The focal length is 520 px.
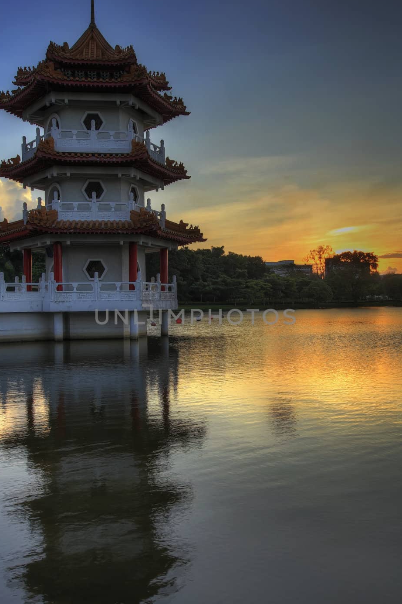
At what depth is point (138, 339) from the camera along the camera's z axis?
2603 centimetres

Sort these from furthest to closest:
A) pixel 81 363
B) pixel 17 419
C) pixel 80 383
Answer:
pixel 81 363, pixel 80 383, pixel 17 419

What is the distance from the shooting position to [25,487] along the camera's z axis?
6259 millimetres

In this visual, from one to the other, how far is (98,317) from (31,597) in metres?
22.7

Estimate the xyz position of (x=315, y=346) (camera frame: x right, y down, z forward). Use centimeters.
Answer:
(561, 219, 2585)

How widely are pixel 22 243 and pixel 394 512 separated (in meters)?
26.2

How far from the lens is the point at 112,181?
88.8 ft

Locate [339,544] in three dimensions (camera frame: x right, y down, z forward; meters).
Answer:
(1.26, 2.21, 4.75)

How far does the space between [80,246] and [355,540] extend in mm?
23729

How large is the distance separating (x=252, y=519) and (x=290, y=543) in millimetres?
590

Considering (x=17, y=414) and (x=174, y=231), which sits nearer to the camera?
(x=17, y=414)

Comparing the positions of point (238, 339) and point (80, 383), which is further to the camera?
point (238, 339)

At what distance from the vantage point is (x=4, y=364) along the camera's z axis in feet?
58.6

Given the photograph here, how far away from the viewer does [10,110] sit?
29035 mm

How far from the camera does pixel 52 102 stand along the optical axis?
2644 cm

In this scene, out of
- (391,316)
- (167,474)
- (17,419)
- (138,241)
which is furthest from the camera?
(391,316)

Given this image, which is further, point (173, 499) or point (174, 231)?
point (174, 231)

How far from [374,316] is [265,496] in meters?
60.4

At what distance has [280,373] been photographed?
637 inches

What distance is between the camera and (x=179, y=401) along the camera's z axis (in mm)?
11578

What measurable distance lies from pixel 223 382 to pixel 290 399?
280 cm

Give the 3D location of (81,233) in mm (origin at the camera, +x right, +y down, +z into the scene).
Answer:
(-5757, -3270, 25303)

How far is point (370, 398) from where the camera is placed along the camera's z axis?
12.0 m
